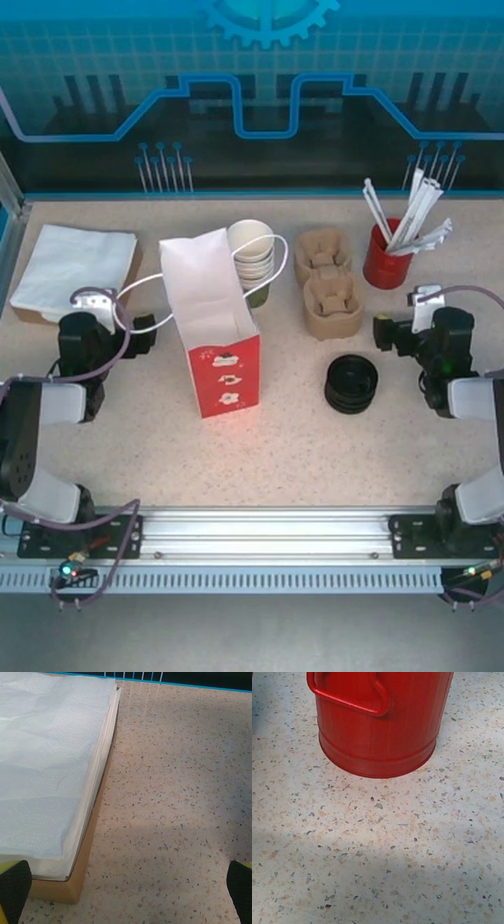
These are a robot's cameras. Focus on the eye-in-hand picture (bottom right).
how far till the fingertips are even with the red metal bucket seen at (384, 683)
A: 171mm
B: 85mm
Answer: B
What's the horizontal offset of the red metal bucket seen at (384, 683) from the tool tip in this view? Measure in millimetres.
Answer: 7mm right
